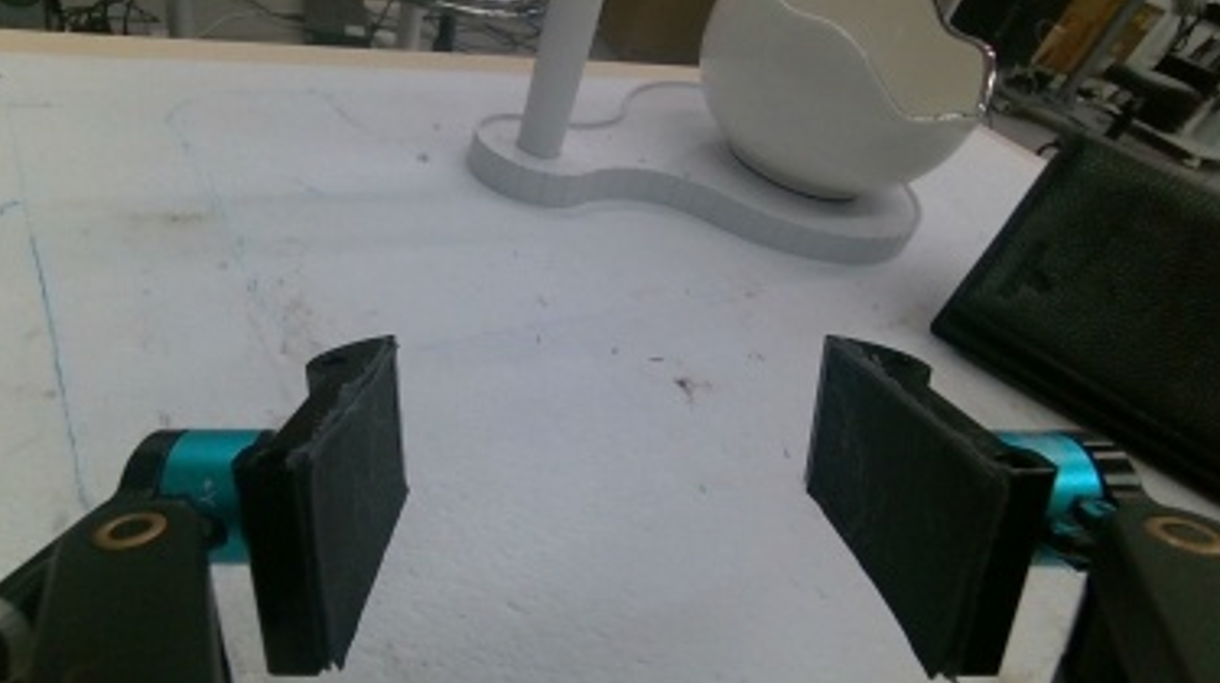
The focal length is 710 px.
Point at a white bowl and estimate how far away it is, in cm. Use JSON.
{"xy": [847, 79], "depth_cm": 28.9}
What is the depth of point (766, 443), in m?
0.226
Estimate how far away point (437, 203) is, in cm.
28.2
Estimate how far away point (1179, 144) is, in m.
3.440
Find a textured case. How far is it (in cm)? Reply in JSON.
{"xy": [1091, 307], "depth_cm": 27.6}
